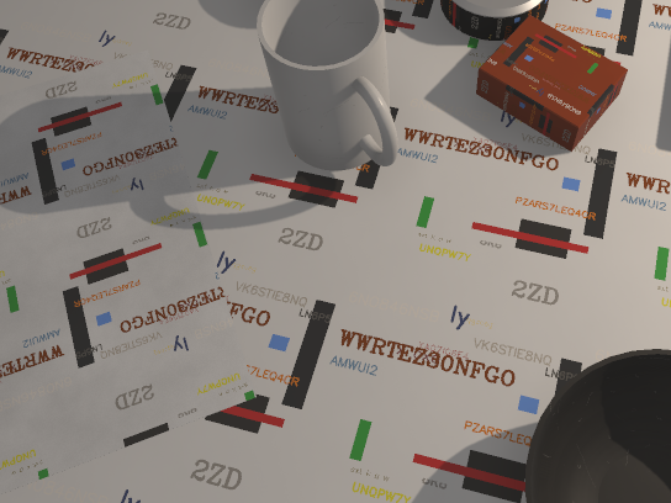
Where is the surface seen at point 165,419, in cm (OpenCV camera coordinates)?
(-10.3, 10.3, 48.9)

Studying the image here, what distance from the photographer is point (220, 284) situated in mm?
526

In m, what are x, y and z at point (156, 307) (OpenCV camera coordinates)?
(-0.117, 0.037, 0.523)

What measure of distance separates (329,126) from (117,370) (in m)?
0.20

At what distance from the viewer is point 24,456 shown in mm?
489

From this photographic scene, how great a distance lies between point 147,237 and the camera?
0.55 m

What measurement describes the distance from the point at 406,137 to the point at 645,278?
0.19 metres

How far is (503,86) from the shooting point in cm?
54.2

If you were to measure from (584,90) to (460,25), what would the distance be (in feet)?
0.38

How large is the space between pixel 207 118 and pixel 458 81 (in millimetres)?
189

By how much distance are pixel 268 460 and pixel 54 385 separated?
5.73 inches

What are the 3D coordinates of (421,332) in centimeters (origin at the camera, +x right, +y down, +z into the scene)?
(5.5, 5.2, 49.7)

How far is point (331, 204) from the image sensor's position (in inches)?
21.45

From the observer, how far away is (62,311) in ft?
1.74

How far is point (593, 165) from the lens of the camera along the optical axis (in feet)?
1.76

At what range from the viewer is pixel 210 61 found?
611 mm

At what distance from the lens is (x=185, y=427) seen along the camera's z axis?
19.15 inches
